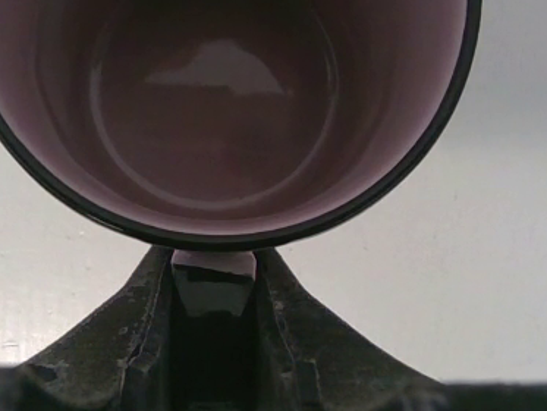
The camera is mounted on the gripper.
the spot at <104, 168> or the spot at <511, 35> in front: The spot at <104, 168>
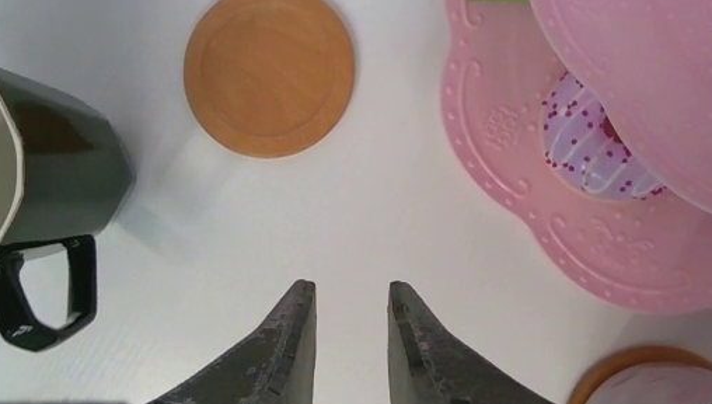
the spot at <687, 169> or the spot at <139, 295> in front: The spot at <687, 169>
